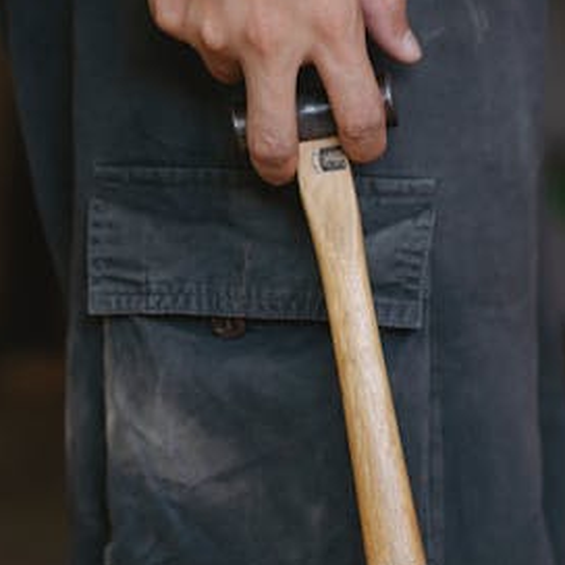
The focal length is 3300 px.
Question: what is distance of the metal hammer head at (312, 106) to the camera
No need to be exact.
Answer: 5 ft from the camera.

